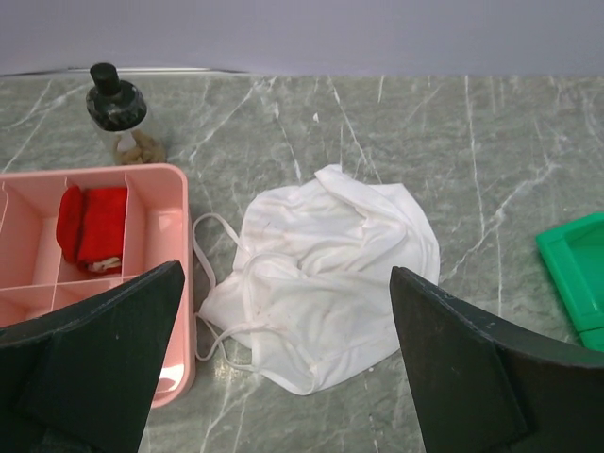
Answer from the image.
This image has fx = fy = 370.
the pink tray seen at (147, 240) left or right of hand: Left.
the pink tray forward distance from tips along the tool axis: 7.2 in.
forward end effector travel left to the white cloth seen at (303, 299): 4.4 in.
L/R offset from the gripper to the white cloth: Right 0.3 in.
